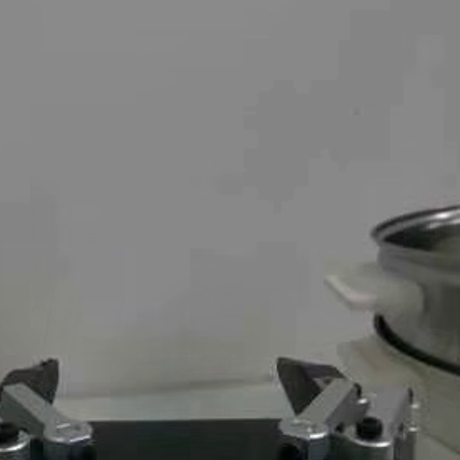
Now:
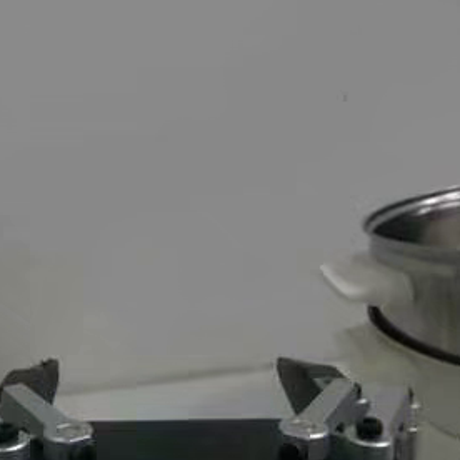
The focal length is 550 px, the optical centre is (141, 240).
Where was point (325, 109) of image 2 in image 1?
[335, 119]
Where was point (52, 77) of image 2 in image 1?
[61, 75]
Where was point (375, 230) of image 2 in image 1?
[386, 239]
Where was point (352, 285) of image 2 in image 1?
[359, 292]
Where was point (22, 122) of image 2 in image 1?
[29, 119]
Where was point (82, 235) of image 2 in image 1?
[83, 236]
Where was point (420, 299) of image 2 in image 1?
[430, 309]
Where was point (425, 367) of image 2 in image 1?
[431, 379]
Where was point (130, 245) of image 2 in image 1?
[132, 248]
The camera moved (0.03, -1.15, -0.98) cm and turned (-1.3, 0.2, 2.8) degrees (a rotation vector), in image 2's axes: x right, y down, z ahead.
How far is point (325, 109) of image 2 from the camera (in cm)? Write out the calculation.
Same point in image 1: (335, 119)
Lens distortion: small
With the camera's turn undone = (335, 119) rotated by (1.3, -0.2, -2.8) degrees = (327, 97)
Disparity in y = 97 - 109 = -12 px
Pixels from centre = 97 - 240 = -143 px
Depth = (focal length * move down - pixels from centre * move ahead) / disparity = (550 * (-1.15) - (-143) * (-0.98)) / (-12) = (-632.5 - 140.14) / (-12) = -772.64 / (-12) = 64.4 cm
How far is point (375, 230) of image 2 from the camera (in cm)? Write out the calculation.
Same point in image 1: (386, 239)
Lens distortion: small
With the camera's turn undone = (386, 239) rotated by (1.3, -0.2, -2.8) degrees = (383, 215)
Disparity in y = 215 - 230 = -15 px
Pixels from centre = 215 - 240 = -25 px
Depth = (focal length * move down - pixels from centre * move ahead) / disparity = (550 * (-1.15) - (-25) * (-0.98)) / (-15) = (-632.5 - 24.5) / (-15) = -657 / (-15) = 43.8 cm
